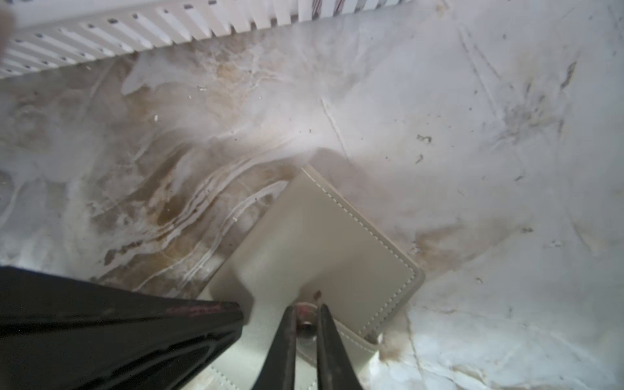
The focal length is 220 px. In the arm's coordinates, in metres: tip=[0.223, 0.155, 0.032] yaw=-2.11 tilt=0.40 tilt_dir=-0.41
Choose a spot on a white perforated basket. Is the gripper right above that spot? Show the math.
White perforated basket: pixel (66, 31)
Spot straight below the gripper: (309, 318)
Gap right in the picture ≈ -0.088 m
Gap up in the picture ≈ 0.105 m
Picture right, in the arm's axes = (cos(yaw), sin(yaw)) = (cos(-2.11), sin(-2.11)) = (-0.513, -0.858)
Picture up, in the arm's axes = (-sin(yaw), cos(yaw)) = (0.858, -0.513)
Move = gap right × picture right + gap up × picture up = -0.088 × (-0.513, -0.858) + 0.105 × (0.858, -0.513) = (0.135, 0.022) m
New position = tip + move = (0.223, 0.155) + (0.135, 0.022) = (0.358, 0.177) m
Distance to move = √(0.135² + 0.022²) = 0.137 m
Lined up (within 0.02 m)? 0.137 ≥ 0.02, so no
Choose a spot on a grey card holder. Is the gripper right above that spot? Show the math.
Grey card holder: pixel (313, 255)
Spot straight below the gripper: (309, 318)
Gap right in the picture ≈ 0.001 m
Gap up in the picture ≈ 0.024 m
Picture right, in the arm's axes = (cos(yaw), sin(yaw)) = (cos(-2.11), sin(-2.11)) = (-0.513, -0.858)
Picture up, in the arm's axes = (-sin(yaw), cos(yaw)) = (0.858, -0.513)
Move = gap right × picture right + gap up × picture up = 0.001 × (-0.513, -0.858) + 0.024 × (0.858, -0.513) = (0.020, -0.013) m
New position = tip + move = (0.223, 0.155) + (0.020, -0.013) = (0.243, 0.142) m
Distance to move = √(0.020² + (-0.013)²) = 0.024 m
Lined up (within 0.02 m)? 0.024 ≥ 0.02, so no
